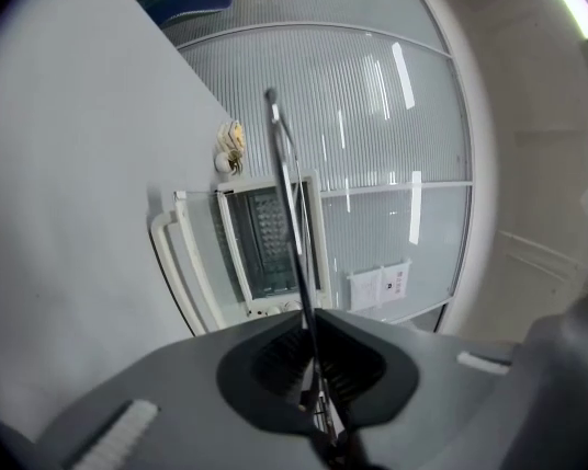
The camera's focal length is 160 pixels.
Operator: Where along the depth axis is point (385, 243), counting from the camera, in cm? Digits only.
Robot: 94.6
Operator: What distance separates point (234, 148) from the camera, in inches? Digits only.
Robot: 17.8
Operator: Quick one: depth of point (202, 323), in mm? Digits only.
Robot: 232
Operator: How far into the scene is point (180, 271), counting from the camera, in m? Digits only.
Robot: 0.208
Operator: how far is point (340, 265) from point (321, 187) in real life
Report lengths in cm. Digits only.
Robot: 47.8
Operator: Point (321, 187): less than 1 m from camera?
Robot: Yes
